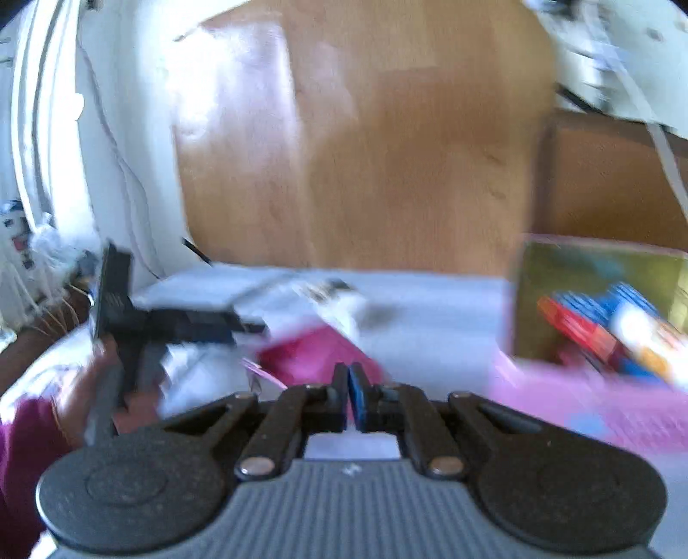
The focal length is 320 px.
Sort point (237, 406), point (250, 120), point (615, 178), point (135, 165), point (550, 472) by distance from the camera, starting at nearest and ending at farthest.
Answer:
point (550, 472)
point (237, 406)
point (615, 178)
point (250, 120)
point (135, 165)

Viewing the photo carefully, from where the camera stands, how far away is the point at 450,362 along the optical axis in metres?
0.293

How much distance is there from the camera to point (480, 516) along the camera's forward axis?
41 millimetres

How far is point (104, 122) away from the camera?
1.828 feet

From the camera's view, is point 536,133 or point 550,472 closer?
point 550,472

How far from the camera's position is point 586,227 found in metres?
0.370

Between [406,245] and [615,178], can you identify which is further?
[406,245]

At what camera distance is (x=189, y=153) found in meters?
0.589

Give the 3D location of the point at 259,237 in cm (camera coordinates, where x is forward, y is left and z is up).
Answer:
(61.6, 18.4, 12.1)

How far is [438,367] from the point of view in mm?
288

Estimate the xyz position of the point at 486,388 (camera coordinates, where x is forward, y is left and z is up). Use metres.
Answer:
(0.251, -0.116, -0.078)

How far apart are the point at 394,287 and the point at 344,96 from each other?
1.009ft

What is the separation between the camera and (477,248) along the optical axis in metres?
0.477

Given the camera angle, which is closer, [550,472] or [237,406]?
[550,472]

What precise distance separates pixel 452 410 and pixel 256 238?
1.975 ft

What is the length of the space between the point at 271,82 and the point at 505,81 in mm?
379

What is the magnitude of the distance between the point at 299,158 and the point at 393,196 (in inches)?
6.77

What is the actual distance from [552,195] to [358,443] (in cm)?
41.1

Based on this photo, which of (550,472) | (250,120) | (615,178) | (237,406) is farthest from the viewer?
(250,120)

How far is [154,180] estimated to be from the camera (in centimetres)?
67.4

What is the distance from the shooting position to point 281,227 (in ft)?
1.925

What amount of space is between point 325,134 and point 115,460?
0.512 m

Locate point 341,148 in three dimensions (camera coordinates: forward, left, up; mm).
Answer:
(468, 16, 235)
